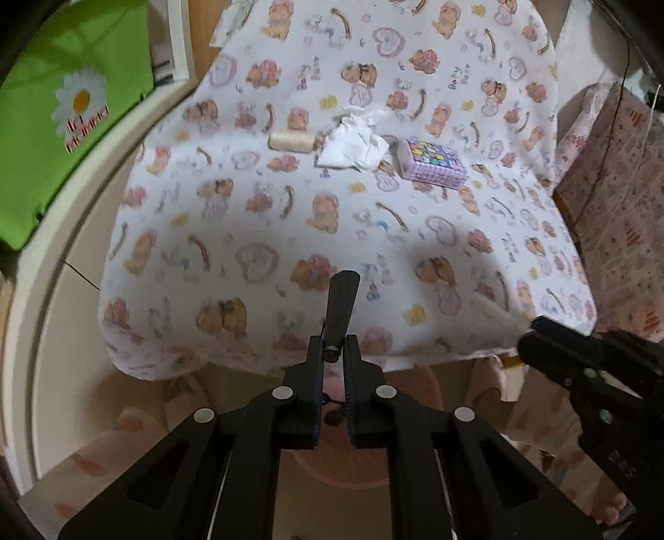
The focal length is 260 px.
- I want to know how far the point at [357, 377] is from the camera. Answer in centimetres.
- 9.0 centimetres or so.
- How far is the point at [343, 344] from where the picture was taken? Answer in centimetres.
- Roughly 11.8 centimetres from the viewpoint.
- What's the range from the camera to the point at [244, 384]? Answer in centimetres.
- I'd say 51.6 centimetres.
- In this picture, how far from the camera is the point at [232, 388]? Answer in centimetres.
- It's about 50.7 centimetres away.
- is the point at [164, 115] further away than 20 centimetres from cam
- yes
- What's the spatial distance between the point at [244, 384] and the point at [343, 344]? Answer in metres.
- ~0.492 metres
